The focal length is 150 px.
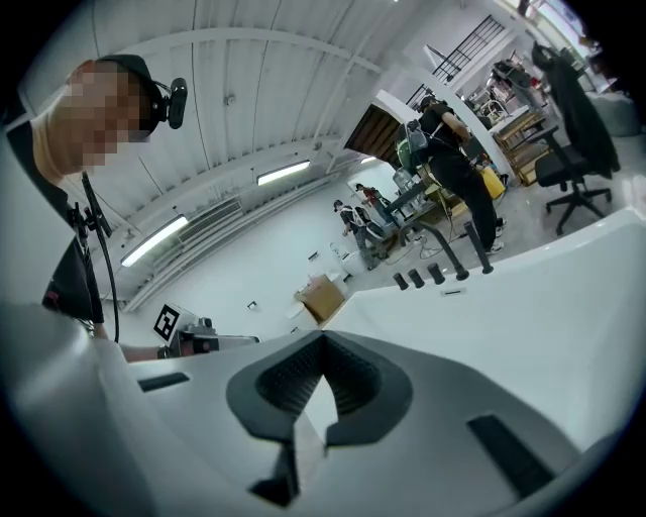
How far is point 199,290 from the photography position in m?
2.450

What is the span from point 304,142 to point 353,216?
1.695 meters

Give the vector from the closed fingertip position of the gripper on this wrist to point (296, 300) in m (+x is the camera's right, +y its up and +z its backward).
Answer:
(-0.542, -0.909, -2.983)

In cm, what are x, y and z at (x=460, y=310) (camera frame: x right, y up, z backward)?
(52.8, -21.5, -44.8)

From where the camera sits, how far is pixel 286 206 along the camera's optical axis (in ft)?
11.796

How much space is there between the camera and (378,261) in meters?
3.045

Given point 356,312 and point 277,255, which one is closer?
point 356,312

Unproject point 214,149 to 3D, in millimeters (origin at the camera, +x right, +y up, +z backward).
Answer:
(-1324, 1280, -1427)

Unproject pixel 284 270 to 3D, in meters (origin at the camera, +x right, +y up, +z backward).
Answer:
(-0.827, -0.340, -3.221)

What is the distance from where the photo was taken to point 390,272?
7.649 feet

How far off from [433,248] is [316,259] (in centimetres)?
240.6

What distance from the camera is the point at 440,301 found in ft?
1.695

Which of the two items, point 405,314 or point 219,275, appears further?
point 219,275

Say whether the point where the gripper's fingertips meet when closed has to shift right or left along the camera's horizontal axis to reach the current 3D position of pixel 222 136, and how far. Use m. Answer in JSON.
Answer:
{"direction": "left", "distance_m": 1.177}

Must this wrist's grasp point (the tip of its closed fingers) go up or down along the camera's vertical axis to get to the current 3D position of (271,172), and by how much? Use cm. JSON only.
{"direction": "up", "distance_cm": 136.6}

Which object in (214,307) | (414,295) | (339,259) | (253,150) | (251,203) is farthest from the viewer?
(339,259)

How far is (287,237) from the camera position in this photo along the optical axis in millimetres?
3450

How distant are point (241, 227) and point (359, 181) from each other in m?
3.672

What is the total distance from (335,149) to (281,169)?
1.618 m

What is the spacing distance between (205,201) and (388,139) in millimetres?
4200

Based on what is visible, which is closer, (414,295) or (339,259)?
(414,295)

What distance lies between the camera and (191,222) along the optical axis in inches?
78.84

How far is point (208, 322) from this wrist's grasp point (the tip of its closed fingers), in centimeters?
27.3

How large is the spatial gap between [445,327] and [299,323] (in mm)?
2208

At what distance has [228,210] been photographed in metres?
2.394

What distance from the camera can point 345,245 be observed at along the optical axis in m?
3.943

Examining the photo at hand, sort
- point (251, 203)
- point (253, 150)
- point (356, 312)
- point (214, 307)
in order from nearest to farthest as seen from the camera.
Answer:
point (356, 312) → point (253, 150) → point (214, 307) → point (251, 203)
